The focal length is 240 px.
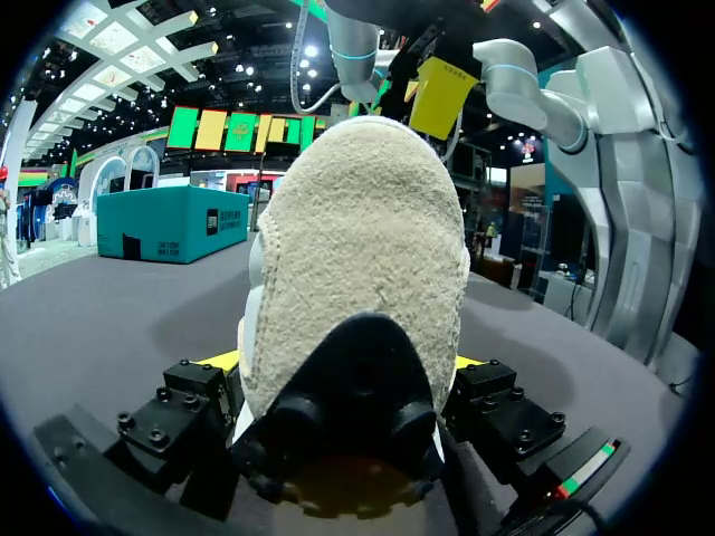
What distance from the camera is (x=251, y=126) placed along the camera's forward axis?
164.29 inches

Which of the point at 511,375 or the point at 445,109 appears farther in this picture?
the point at 445,109

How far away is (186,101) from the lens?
355.3 centimetres

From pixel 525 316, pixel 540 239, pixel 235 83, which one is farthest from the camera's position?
pixel 235 83

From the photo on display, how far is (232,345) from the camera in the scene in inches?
6.13

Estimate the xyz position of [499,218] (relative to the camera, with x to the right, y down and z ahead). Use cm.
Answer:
(278.1, -91.9, 371.3)

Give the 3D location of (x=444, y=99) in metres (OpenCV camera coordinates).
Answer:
(0.044, -0.078, 0.084)

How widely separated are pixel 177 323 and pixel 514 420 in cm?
23.6

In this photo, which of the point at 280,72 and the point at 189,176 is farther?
the point at 189,176

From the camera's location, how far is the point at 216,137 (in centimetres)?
405.7

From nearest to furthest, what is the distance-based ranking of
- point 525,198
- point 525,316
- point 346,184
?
point 346,184 < point 525,316 < point 525,198

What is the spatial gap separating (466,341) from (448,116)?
0.189 m

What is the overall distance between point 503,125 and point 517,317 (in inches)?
196.67

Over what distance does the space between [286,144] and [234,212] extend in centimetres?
210.4

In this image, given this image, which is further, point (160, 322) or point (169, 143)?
point (169, 143)

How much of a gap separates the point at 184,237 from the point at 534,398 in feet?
1.632

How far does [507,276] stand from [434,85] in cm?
385.8

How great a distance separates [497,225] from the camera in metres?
3.732

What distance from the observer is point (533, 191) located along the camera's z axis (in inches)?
119.66

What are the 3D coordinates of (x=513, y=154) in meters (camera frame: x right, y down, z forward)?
(3.127, -2.173, 3.368)

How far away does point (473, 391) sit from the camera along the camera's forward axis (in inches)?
2.39

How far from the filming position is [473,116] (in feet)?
11.922

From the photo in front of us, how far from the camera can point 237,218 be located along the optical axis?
582 mm
